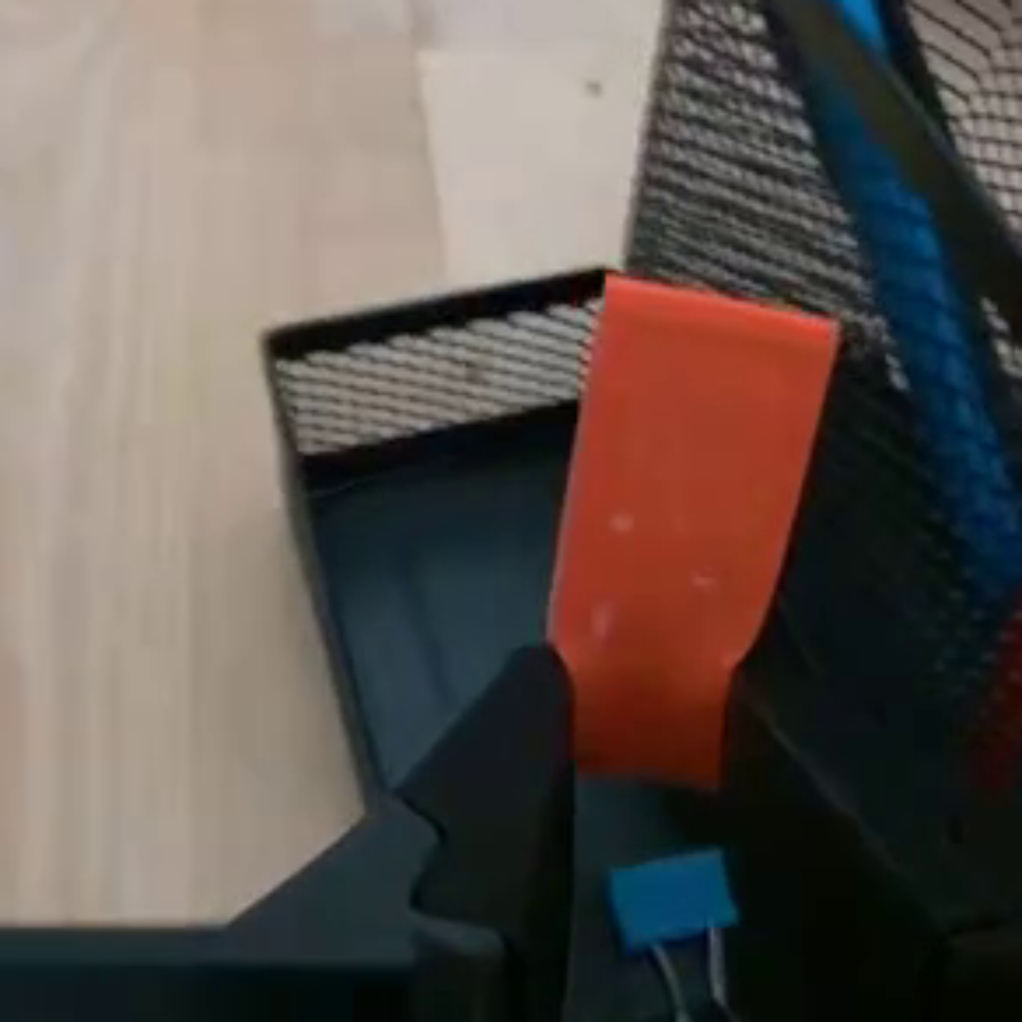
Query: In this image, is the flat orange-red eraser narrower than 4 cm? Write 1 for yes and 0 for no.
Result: 1
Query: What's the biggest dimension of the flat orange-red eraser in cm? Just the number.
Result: 4.4
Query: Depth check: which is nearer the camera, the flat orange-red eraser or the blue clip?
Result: flat orange-red eraser
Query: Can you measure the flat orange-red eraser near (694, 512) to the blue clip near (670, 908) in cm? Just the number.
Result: 7.1
